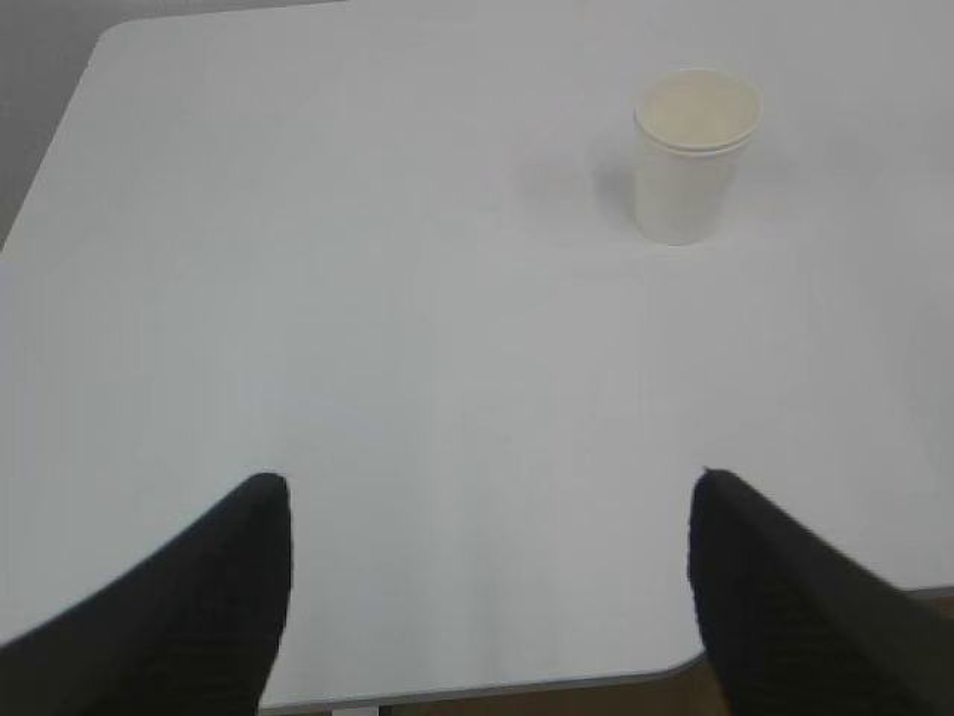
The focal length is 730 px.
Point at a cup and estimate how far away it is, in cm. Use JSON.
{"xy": [696, 118], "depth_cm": 44.2}
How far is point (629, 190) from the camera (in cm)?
49.6
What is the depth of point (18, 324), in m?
0.46
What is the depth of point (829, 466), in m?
0.36
